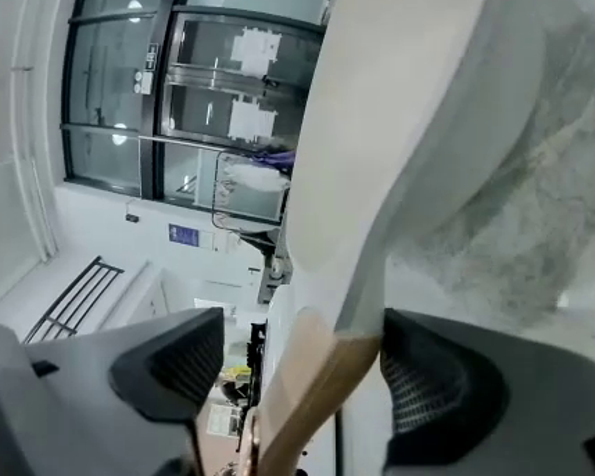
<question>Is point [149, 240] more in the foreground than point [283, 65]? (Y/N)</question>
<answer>N</answer>
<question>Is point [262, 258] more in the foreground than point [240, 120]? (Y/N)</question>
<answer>N</answer>
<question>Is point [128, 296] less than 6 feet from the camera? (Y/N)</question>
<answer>N</answer>
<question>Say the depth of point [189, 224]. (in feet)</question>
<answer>8.8 feet</answer>
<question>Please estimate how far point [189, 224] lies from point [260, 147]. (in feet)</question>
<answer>4.6 feet</answer>
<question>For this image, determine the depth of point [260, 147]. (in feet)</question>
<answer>8.1 feet</answer>
